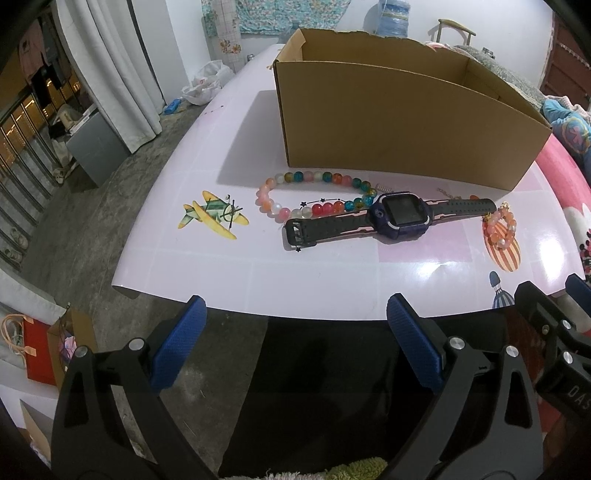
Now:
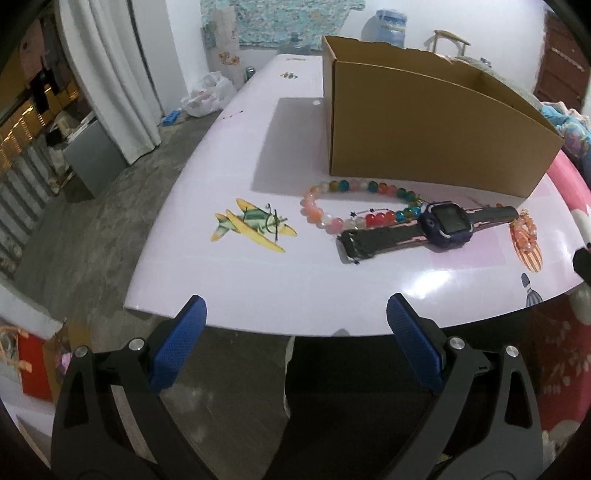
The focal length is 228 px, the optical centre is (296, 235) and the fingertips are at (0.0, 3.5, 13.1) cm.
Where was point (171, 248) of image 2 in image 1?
[148, 235]
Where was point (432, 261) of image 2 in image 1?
[379, 252]
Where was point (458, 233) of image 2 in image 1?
[410, 225]
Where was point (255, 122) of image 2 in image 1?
[232, 116]
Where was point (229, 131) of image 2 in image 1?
[207, 126]
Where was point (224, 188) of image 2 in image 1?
[195, 180]
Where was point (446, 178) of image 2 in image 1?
[414, 169]
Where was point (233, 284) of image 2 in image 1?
[192, 265]
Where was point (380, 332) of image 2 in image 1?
[315, 318]
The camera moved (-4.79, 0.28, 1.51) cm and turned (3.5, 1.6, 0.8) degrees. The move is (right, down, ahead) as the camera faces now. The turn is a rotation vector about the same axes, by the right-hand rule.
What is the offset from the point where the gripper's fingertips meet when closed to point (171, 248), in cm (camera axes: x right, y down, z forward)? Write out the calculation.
Match in image 1: (148, 235)
Lens distortion: too large to triangulate
Depth ≈ 17.8 cm
Right of the camera ≈ -11.0 cm
Down from the camera ≈ 1.2 cm
From the fingertips = (right, down, depth) - fingertips = (-11.0, 1.2, 17.8) - (0.0, 3.5, 13.1) = (-11.0, -2.3, 4.7) cm
Would the fingertips close on that exact spot? no
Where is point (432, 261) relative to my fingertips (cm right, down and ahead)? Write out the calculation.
Match in image 1: (379, 252)
Lens distortion: too large to triangulate
Depth ≈ 16.0 cm
Right of the camera ≈ 11.0 cm
Down from the camera ≈ 2.1 cm
From the fingertips = (right, down, depth) - fingertips = (11.0, 2.1, 16.0) - (0.0, 3.5, 13.1) = (11.0, -1.4, 2.9) cm
Would the fingertips close on that exact spot? no
